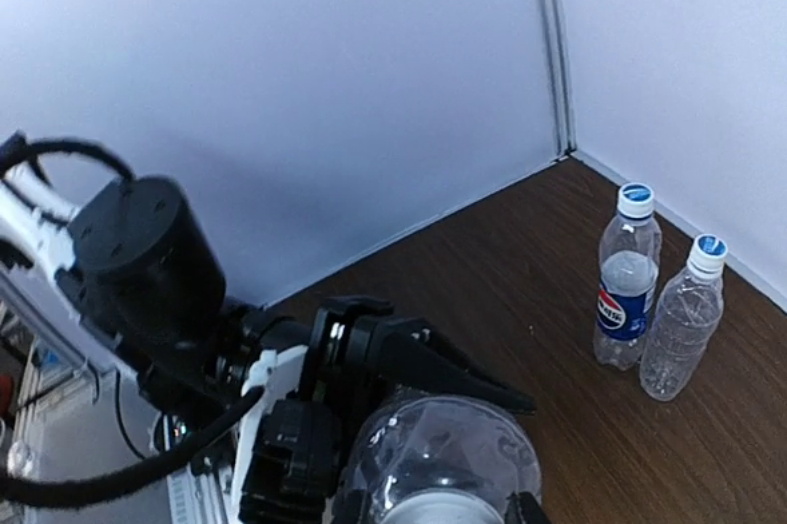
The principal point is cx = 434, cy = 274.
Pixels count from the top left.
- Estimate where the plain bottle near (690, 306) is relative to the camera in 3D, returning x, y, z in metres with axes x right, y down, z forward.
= (0.218, 0.028, 0.345)
